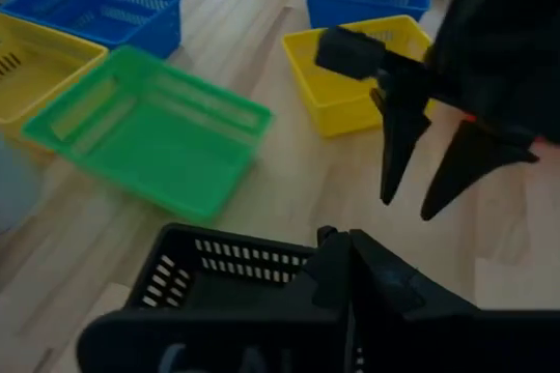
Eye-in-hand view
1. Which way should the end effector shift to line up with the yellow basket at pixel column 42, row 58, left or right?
left
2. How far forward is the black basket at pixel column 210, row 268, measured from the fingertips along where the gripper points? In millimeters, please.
122 mm
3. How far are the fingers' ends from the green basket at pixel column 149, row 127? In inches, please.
12.3 in
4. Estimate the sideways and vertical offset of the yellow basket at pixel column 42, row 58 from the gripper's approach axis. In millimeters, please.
left: 324 mm and up: 67 mm
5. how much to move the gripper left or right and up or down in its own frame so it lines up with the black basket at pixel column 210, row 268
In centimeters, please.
left: 9.6 cm and down: 8.8 cm
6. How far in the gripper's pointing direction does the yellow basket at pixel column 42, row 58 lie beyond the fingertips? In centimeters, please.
30.2 cm
